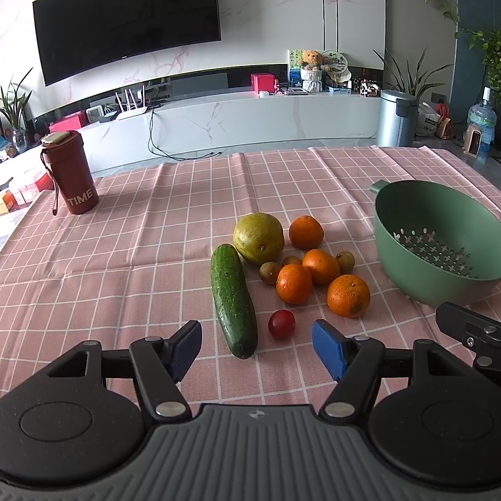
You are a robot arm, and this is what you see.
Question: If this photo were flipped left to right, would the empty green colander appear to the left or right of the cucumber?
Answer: left

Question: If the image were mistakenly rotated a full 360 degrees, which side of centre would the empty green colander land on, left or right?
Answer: right

